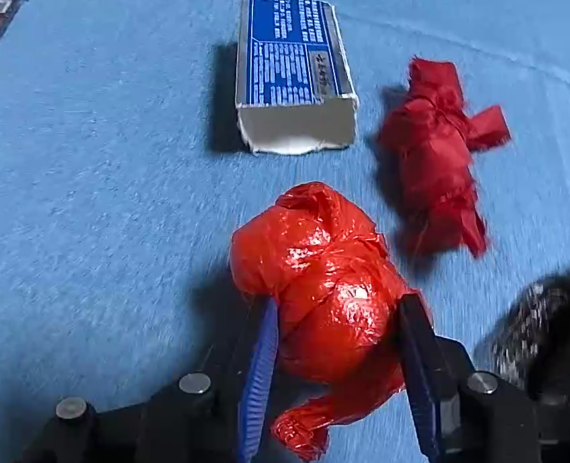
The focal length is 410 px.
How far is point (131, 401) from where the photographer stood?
6.18 inches

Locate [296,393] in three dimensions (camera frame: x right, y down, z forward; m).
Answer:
(0.004, 0.067, 0.160)

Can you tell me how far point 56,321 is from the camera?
0.17m

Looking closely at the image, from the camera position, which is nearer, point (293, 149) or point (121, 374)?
point (121, 374)

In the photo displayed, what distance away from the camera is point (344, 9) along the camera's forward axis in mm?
276

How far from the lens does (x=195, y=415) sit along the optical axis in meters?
0.07

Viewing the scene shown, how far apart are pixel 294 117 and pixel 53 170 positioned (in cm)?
13.3

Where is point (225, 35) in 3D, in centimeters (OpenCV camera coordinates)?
(-4.2, -12.9, 25.0)

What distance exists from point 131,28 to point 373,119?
0.582ft

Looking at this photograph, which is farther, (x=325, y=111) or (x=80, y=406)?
(x=325, y=111)

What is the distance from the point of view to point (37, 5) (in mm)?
254

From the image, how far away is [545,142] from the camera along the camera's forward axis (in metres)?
0.24

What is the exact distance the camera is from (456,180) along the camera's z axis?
181 mm

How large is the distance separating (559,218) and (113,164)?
266 millimetres

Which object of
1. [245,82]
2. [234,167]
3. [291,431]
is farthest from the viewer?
[234,167]

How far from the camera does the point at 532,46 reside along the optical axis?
0.29 meters

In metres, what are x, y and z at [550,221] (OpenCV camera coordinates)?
(0.163, -0.004, 0.216)

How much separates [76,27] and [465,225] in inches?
11.15

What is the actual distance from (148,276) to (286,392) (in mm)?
79

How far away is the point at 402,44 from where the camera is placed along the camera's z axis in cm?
26.6

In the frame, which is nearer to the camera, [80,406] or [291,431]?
[80,406]

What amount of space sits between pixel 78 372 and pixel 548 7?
52.8cm

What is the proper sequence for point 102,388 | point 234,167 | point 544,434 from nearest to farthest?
point 544,434 → point 102,388 → point 234,167
